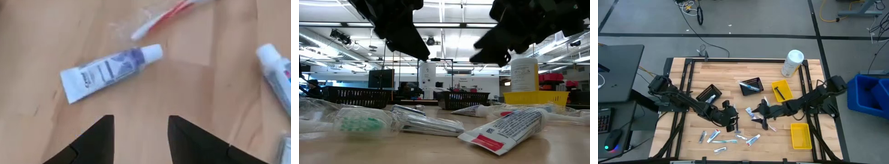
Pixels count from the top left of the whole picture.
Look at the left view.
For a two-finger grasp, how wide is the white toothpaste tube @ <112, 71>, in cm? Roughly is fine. 3 cm.
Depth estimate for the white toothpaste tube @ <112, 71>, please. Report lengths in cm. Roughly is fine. 23 cm.
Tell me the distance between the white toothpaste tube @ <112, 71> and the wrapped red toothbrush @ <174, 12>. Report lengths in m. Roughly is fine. 0.11 m.
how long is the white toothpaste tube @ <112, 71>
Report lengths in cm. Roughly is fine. 10 cm.
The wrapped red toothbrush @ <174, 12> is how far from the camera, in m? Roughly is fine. 0.27 m.
